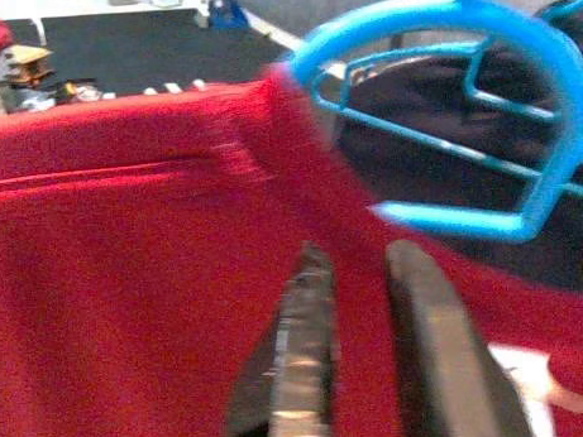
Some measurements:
(1) What depth would a depth sensor at the camera report for the spot at pixel (509, 408)?
a) 29 centimeters
b) 7 centimeters
c) 3 centimeters
d) 14 centimeters
Solution: b
(2) The spot at pixel (55, 192) and the spot at pixel (320, 432): distance?
a) 15 centimeters
b) 24 centimeters
c) 37 centimeters
d) 10 centimeters
Solution: d
(3) How much more distant than the spot at pixel (320, 432) is the spot at pixel (55, 192)?
a) 7 centimeters
b) 14 centimeters
Solution: a
(4) The spot at pixel (455, 306): less than 19 centimeters from camera?
a) No
b) Yes
Solution: b
(5) So how far away from us is the spot at pixel (445, 316) in this picture?
a) 11 centimeters
b) 3 centimeters
c) 5 centimeters
d) 7 centimeters
Solution: d
(6) From where this photo was taken, how far away is the spot at pixel (114, 178)?
a) 4 centimeters
b) 2 centimeters
c) 13 centimeters
d) 7 centimeters
Solution: c
(7) What depth does the camera see the spot at pixel (99, 106) at?
a) 13 centimeters
b) 7 centimeters
Solution: a
